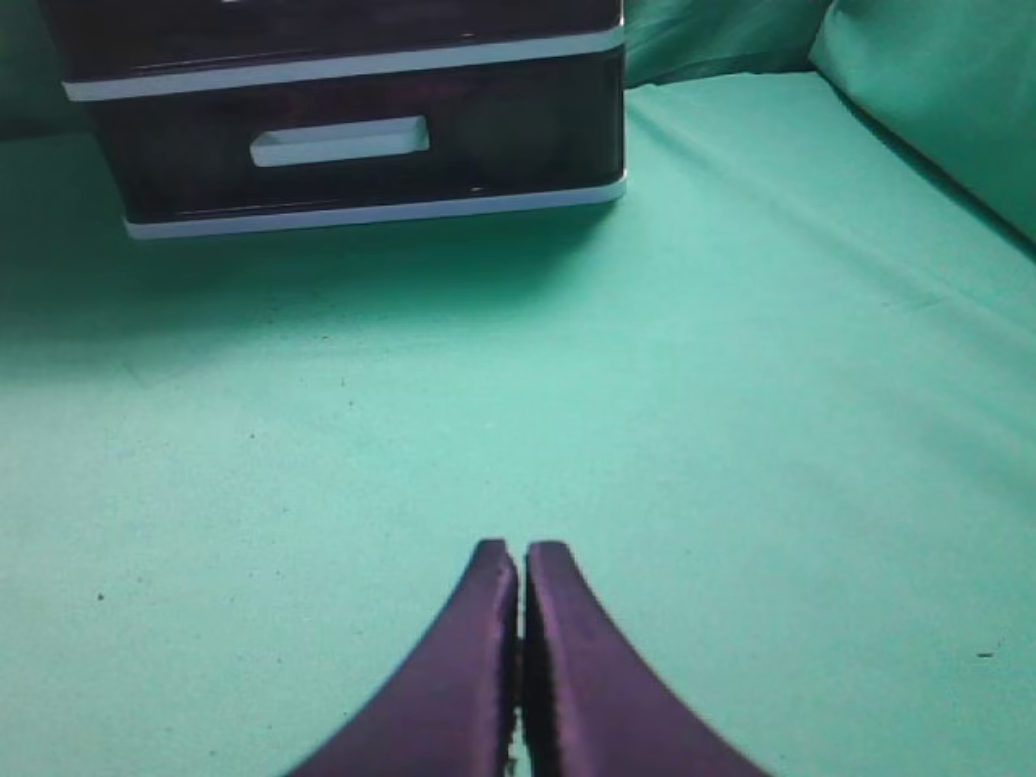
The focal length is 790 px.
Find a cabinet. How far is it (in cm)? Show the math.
Pixel: (371, 203)
Opposite edges: (89, 119), (624, 119)
Size in the image = 624 - 89 = 535 px
Actual size: about 31.9 cm
Depth = focal length * actual size / size in the image = 790 * 31.9 / 535 = 47.1 cm
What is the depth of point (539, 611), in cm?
9.4
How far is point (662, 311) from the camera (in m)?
0.40
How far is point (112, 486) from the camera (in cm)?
33.7
